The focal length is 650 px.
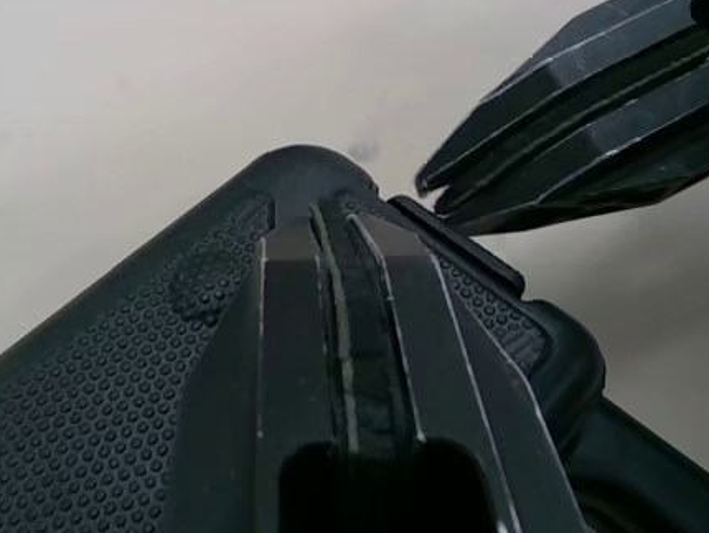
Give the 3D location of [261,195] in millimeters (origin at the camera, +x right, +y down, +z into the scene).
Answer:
(-18, -13, 121)

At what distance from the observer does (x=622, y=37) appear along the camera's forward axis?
112 mm

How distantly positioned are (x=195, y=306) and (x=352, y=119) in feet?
0.282

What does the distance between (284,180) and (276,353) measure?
0.063 metres

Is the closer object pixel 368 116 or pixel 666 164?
pixel 666 164

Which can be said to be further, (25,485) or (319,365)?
(25,485)

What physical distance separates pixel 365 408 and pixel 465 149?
7.1 cm

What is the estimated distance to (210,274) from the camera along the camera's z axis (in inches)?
4.65

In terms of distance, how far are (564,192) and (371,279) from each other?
0.053 m

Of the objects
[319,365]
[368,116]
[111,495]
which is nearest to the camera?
[319,365]

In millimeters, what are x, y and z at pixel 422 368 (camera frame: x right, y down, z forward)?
(6, 9, 61)

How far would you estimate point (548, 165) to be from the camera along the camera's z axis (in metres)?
0.111

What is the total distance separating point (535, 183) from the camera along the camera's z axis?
0.112m

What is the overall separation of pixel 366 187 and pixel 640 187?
4.5 cm

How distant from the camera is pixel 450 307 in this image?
6.7 centimetres

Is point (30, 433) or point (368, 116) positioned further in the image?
point (368, 116)

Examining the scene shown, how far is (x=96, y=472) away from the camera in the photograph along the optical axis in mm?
102

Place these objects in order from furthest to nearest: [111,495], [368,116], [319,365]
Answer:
[368,116] → [111,495] → [319,365]

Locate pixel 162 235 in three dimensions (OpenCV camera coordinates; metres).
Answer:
(-0.038, -0.006, 0.125)

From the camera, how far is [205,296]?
0.381ft

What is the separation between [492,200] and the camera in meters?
0.117

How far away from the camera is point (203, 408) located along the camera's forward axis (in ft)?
0.198
